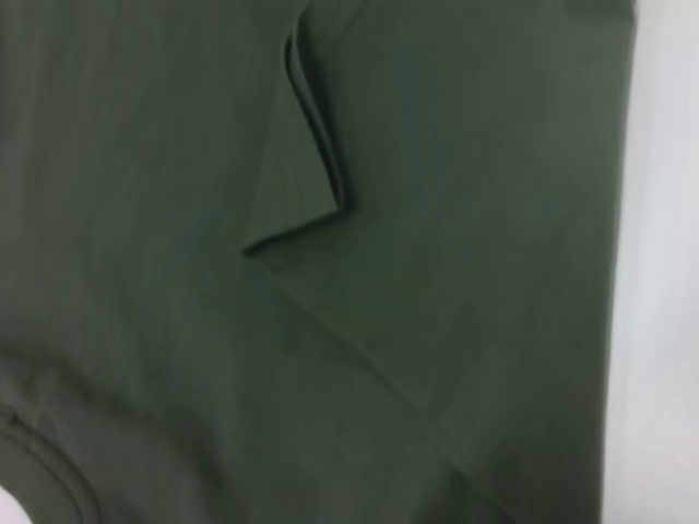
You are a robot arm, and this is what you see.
How much extra distance from the camera does point (110, 360) have compared with point (530, 249)? A rough figure will do. 2 inches
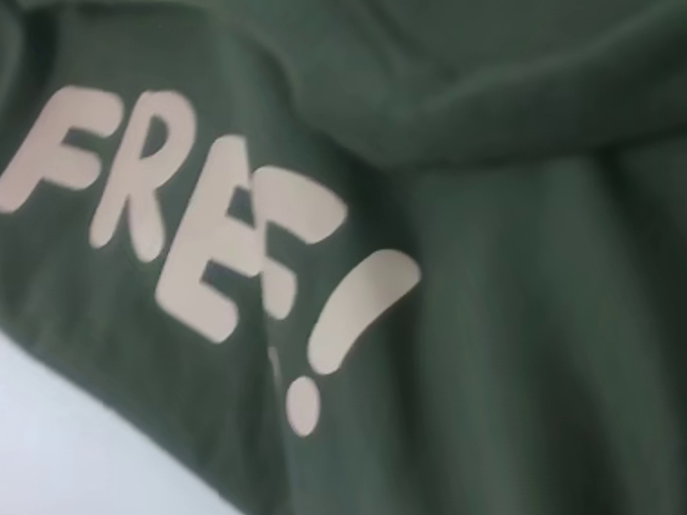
How much extra distance from the camera does point (46, 22) have compared with point (250, 188)? A rough figure will do. 3 inches
